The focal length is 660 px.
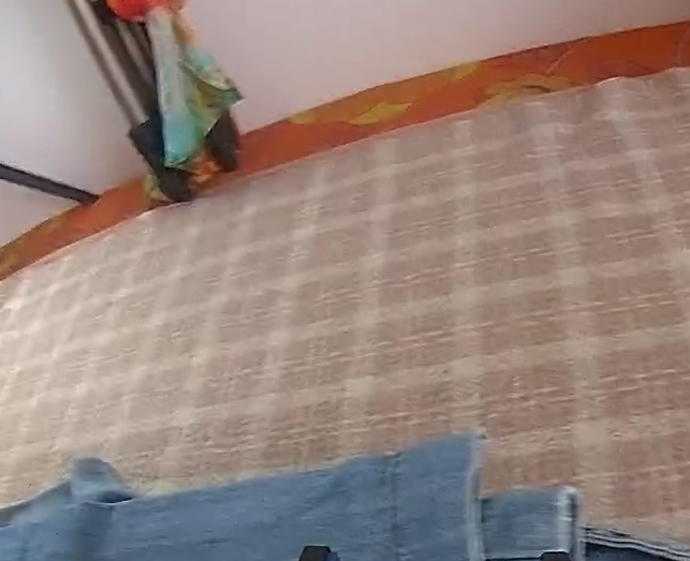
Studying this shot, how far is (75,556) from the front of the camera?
10.17 inches

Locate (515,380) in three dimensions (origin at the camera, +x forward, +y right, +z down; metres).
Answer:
(0.251, 0.067, 0.039)

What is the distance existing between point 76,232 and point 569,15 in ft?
1.470

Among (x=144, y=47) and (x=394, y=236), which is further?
(x=144, y=47)

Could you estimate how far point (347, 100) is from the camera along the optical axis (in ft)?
1.657

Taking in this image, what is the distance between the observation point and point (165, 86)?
16.55 inches

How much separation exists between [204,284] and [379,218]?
115 mm

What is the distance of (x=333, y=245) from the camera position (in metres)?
0.366

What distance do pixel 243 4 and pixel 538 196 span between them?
0.277 metres

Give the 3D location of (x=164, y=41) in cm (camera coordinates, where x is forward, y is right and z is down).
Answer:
(40.7, -12.0, -16.0)

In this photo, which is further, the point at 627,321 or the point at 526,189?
the point at 526,189

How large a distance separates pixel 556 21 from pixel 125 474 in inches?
16.03

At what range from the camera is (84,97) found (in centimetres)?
52.7

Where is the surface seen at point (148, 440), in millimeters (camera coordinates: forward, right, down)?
(322, -102, 79)

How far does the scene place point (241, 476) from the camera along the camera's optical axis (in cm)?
27.7

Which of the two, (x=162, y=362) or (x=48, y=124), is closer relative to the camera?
(x=162, y=362)

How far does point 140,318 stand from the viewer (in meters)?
0.405

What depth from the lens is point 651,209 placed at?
0.936 feet

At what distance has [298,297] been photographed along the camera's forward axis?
34.6 centimetres

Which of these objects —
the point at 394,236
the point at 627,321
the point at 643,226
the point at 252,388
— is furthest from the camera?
the point at 394,236

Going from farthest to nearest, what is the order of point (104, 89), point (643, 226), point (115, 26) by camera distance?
point (104, 89)
point (115, 26)
point (643, 226)

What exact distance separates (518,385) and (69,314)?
343 millimetres

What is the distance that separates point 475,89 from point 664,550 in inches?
14.12
